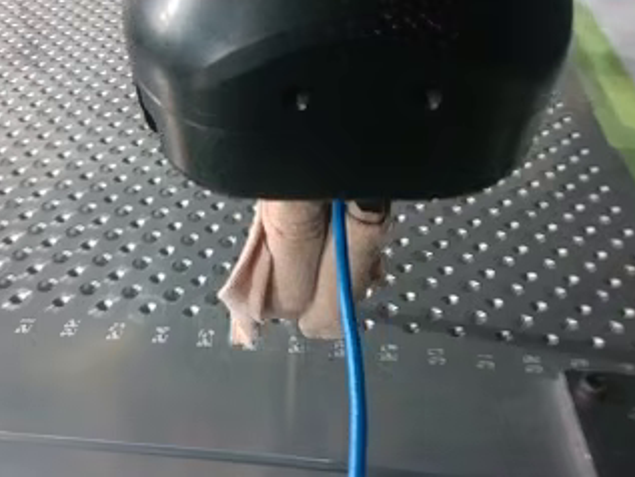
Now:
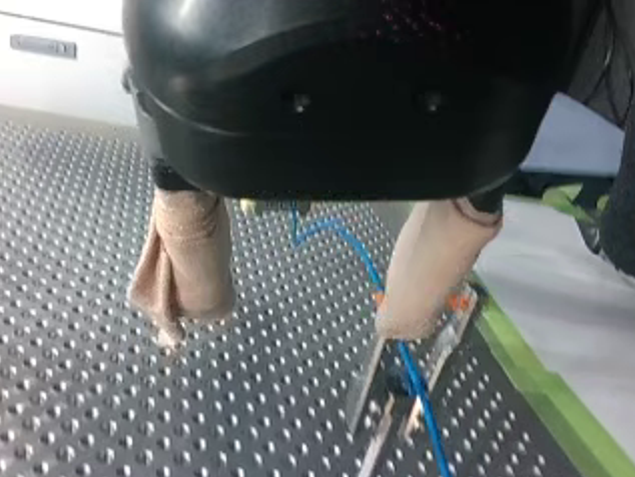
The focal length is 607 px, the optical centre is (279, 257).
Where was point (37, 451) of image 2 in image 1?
[75, 186]
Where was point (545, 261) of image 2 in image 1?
out of view
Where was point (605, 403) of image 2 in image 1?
out of view
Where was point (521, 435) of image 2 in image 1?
[601, 190]
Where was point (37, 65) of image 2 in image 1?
out of view
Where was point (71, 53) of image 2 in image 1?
out of view
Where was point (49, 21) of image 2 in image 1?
out of view
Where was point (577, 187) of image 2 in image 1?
out of view
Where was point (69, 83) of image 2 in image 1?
out of view
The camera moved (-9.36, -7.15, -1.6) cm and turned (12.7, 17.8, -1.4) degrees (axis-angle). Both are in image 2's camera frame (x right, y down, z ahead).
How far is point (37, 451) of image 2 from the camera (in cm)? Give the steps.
In image 1: (75, 186)
Lens distortion: small
With the camera's turn undone = (75, 186) rotated by (-12.7, -17.8, 1.4) degrees = (-167, 313)
Parallax in x = -167 - 37 = -204 px
Pixels from centre = -167 - 279 = -446 px
Depth = (focal length * move right - pixels from centre * move ahead) / parallax = (607 * (-9.36) - (-446) * (-1.6)) / (-204) = (-5681.52 - 713.6) / (-204) = -6395.12 / (-204) = 31.3 cm
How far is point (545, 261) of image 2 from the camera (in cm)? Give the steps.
In image 1: out of view, so can't triangulate
Estimated depth ≈ 71.3 cm
